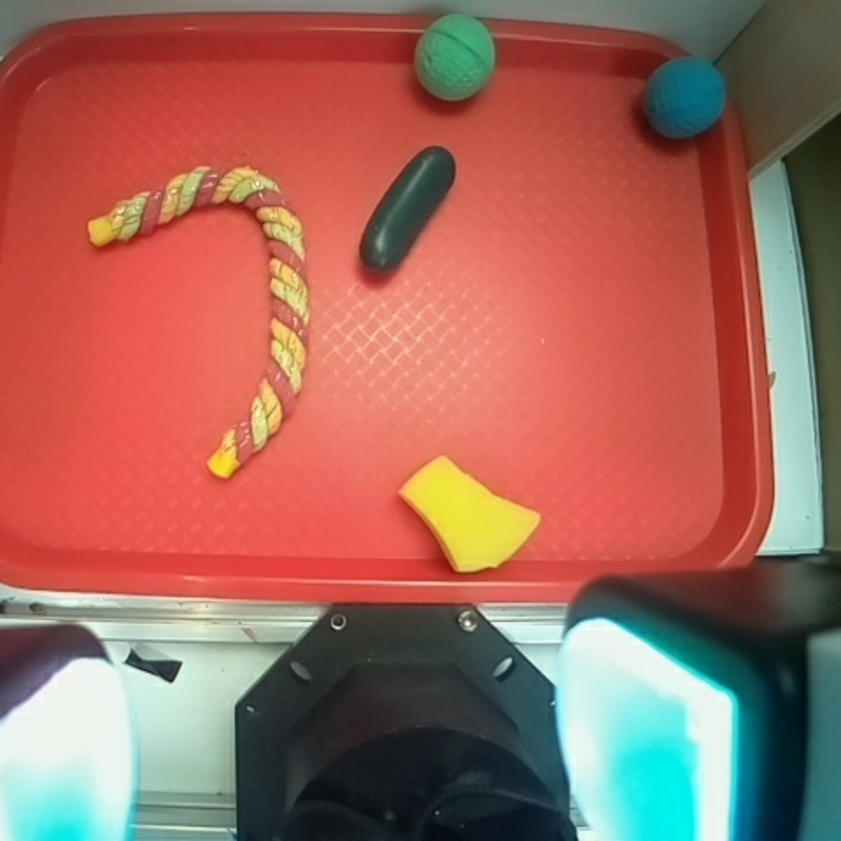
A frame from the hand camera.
1. Suppose the picture is rotated 270 degrees clockwise. Is the red tray at [591, 456] then in the top or bottom half?
Top.
2. After turning the picture upside down, would the yellow sponge end up nearer the bottom edge than the blue ball at [682, 97]?
No.
3. From the camera's viewpoint, would 'go left of the blue ball at [682, 97]' be a good hint for finding the yellow sponge?
Yes.
4. When the yellow sponge and the blue ball at [682, 97] are slid together sideways, which edge of the yellow sponge makes contact, right or left?
Right.
